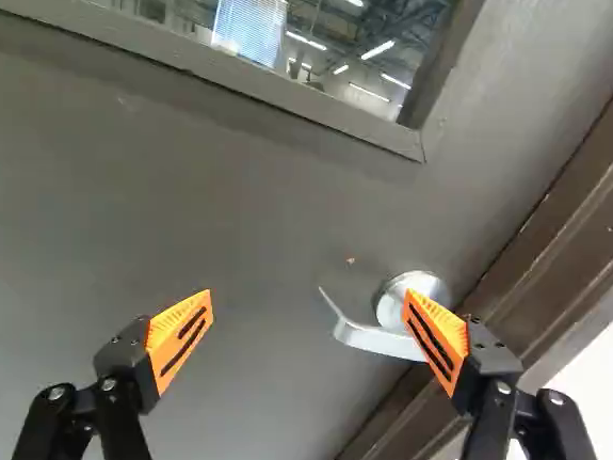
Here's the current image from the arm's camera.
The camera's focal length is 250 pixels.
Between the surface at (378, 381) and the lever handle located at (369, 339), the lens is nearest to the lever handle located at (369, 339).
Of the pair the surface at (253, 306) and the surface at (428, 66), the one farther out is the surface at (253, 306).
When the surface at (375, 238) and the surface at (480, 363) are compared by camera distance, the farther is the surface at (375, 238).
